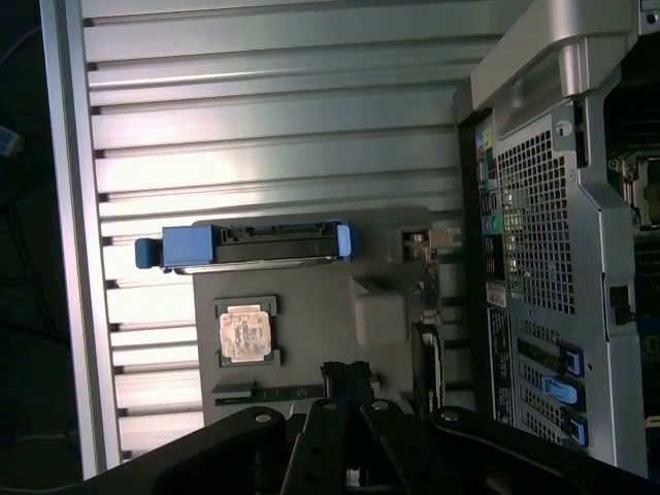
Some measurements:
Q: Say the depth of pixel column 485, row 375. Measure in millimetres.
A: 364
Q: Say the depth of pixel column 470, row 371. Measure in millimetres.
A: 376
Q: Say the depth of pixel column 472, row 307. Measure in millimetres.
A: 368
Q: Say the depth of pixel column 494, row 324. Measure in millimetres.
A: 358
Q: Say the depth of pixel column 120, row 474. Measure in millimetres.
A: 76
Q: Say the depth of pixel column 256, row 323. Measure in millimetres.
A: 351
